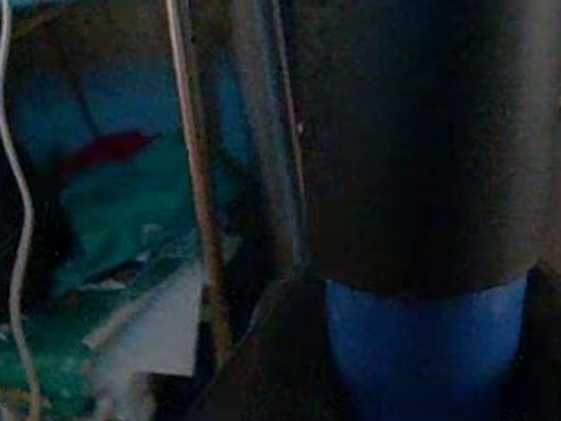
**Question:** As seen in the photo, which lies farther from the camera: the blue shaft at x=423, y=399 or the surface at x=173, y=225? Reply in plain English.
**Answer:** When the blue shaft at x=423, y=399 and the surface at x=173, y=225 are compared by camera distance, the farther is the surface at x=173, y=225.

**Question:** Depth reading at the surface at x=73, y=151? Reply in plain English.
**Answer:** Seen from the camera, the surface at x=73, y=151 lies at a depth of 103.8 cm.

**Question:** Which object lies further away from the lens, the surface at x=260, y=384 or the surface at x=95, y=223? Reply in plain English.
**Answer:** As for the surface at x=260, y=384 and the surface at x=95, y=223, the farther away is the surface at x=95, y=223.

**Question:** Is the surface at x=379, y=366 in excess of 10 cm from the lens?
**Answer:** no

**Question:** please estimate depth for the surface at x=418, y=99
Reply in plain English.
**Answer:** The photo places the surface at x=418, y=99 at a depth of 5.5 cm.

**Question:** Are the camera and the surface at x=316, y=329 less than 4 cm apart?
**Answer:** no

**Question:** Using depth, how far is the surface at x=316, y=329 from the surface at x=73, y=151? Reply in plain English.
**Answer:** A string stretched from the surface at x=316, y=329 to the surface at x=73, y=151 would measure 102.5 cm.

